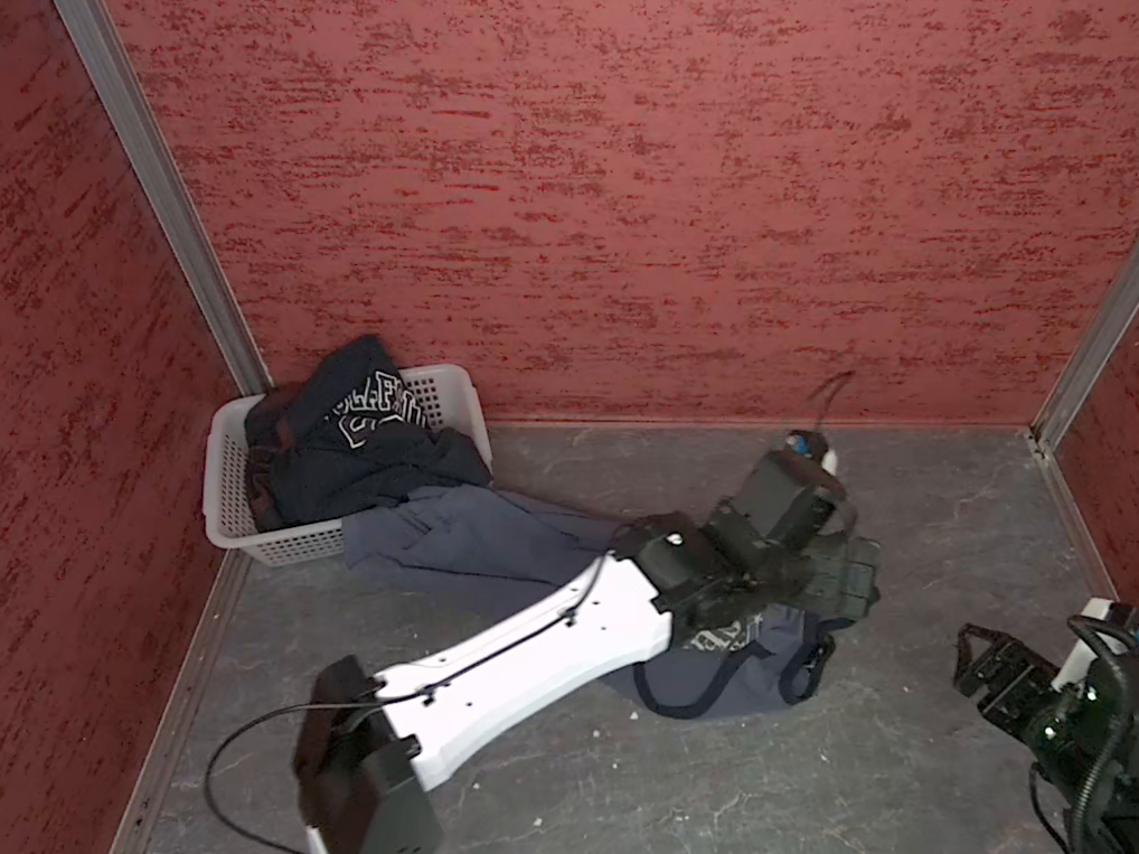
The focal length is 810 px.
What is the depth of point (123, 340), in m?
0.905
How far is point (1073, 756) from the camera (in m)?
0.612
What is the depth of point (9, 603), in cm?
73.9
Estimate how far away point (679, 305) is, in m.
1.096
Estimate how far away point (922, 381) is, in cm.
121.0
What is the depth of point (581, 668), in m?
0.516
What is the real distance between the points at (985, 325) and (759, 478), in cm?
73.5
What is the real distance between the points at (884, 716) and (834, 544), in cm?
37.5
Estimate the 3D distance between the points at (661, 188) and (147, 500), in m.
0.707
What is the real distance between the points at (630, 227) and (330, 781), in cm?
75.0
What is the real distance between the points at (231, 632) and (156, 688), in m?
0.102
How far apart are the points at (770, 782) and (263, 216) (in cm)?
91.0
